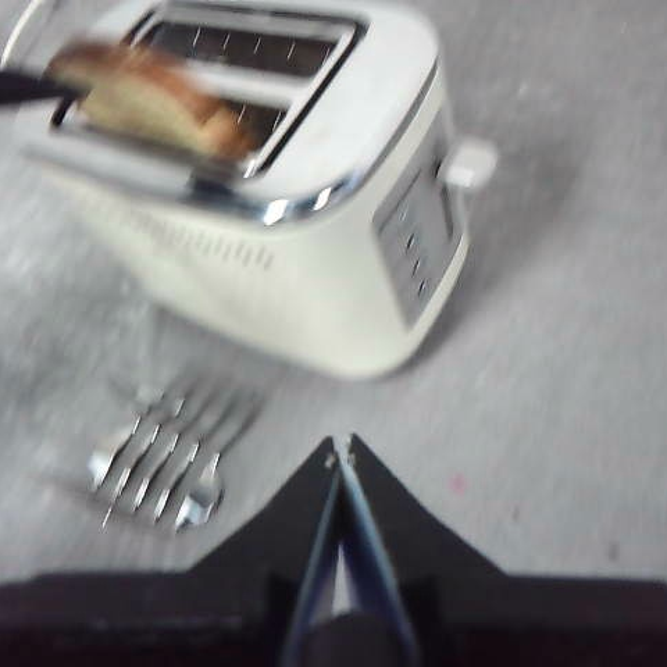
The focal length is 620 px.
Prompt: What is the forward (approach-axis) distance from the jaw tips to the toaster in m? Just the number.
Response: 0.199

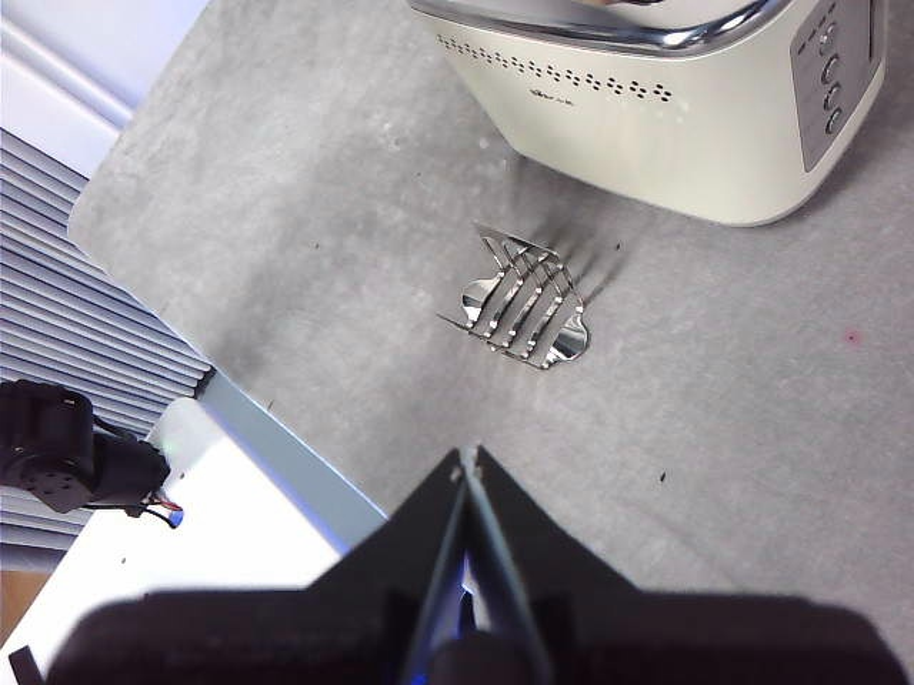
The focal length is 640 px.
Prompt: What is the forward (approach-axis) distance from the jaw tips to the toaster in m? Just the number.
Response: 0.228

